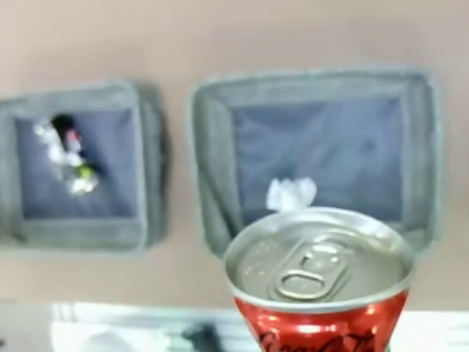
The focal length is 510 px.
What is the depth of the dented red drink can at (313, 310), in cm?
11.9
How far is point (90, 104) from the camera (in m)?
0.643
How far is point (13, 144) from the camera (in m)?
0.679
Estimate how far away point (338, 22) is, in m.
0.593
